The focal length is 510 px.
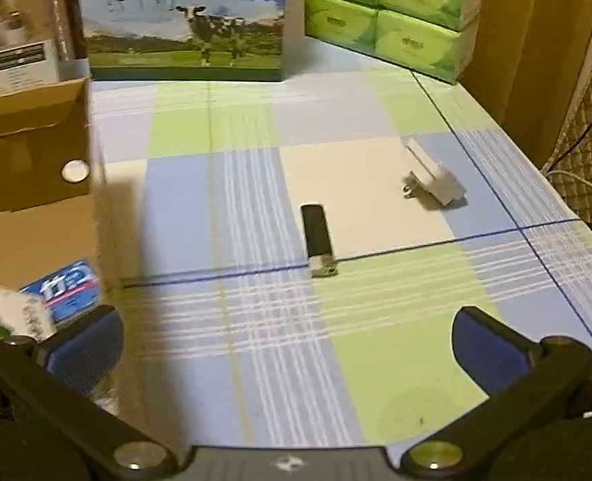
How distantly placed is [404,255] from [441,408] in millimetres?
155

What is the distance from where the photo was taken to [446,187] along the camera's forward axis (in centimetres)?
47.6

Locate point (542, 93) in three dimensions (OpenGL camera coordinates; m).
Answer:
(0.545, 0.312, -0.980)

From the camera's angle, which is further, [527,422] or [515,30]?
[515,30]

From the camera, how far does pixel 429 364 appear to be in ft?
1.223

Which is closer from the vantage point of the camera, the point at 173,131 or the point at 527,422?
the point at 527,422

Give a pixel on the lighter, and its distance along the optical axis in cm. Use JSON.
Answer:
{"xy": [320, 240], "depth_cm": 45.4}

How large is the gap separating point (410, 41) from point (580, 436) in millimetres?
706

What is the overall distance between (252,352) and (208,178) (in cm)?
21.3

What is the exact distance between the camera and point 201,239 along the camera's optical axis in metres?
0.456

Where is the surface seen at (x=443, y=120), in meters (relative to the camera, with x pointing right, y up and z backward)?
(0.191, 0.153, -0.619)

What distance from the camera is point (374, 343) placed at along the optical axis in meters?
0.387

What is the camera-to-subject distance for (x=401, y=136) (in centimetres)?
58.9

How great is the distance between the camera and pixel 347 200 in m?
0.504

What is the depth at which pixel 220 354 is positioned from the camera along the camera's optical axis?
14.71 inches

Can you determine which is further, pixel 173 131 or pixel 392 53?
pixel 392 53

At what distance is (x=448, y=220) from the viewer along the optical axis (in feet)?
1.606

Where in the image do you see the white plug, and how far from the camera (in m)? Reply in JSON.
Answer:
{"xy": [431, 176], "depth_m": 0.464}

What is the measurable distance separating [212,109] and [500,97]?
642mm

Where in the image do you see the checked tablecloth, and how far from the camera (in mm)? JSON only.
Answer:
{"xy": [233, 191], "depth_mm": 505}
